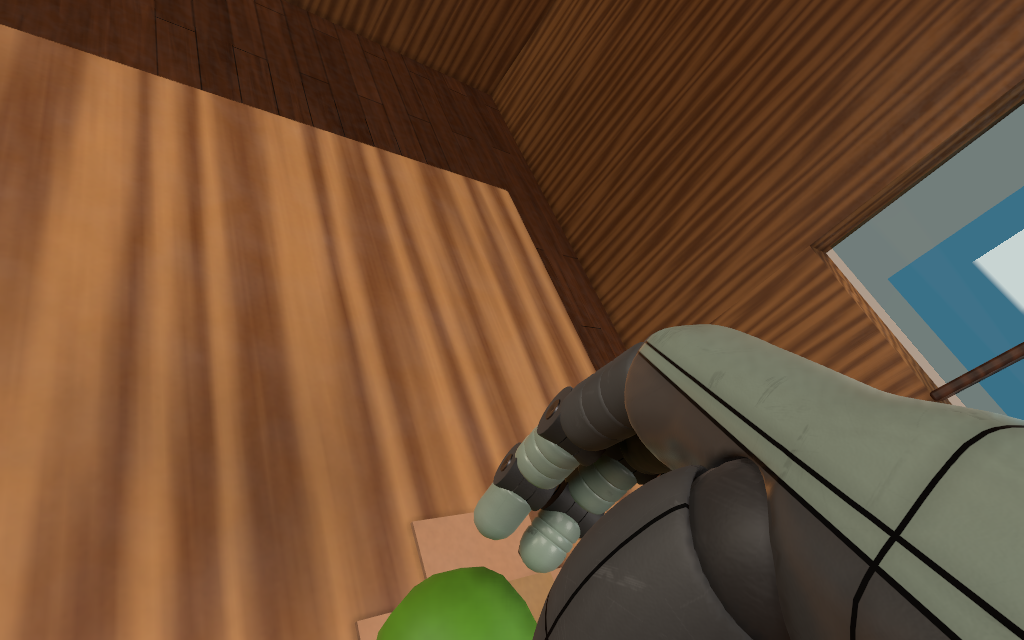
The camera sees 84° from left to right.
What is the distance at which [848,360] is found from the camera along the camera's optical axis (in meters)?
1.89

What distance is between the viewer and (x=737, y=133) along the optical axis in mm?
2269

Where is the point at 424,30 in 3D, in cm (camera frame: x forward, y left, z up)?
(305.7, 46.6, 154.1)

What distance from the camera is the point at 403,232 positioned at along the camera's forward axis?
1.871ft

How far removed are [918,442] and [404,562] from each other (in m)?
0.34

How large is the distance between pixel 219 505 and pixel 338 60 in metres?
2.75

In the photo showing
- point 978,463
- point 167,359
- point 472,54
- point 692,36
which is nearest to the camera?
point 978,463

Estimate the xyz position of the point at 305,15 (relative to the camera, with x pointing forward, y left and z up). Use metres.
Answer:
(2.739, 0.985, 1.453)

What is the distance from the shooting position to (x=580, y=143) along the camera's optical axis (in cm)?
291.5

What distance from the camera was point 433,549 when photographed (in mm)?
372

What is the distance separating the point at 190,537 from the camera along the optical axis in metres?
0.30

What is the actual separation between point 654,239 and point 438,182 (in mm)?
1986

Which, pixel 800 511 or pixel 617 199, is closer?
pixel 800 511

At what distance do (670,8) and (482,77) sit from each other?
47.93 inches

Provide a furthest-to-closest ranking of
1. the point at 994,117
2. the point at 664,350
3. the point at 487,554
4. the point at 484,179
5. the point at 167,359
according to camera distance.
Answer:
the point at 484,179 → the point at 994,117 → the point at 487,554 → the point at 167,359 → the point at 664,350

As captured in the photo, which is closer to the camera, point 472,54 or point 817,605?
point 817,605

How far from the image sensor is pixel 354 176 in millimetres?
580

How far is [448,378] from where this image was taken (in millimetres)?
481

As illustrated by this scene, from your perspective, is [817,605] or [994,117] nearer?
[817,605]

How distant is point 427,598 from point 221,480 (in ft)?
0.62

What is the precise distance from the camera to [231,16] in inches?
92.47

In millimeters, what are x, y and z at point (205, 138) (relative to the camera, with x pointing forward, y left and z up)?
(487, 260, 154)

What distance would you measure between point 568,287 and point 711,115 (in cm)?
92.8
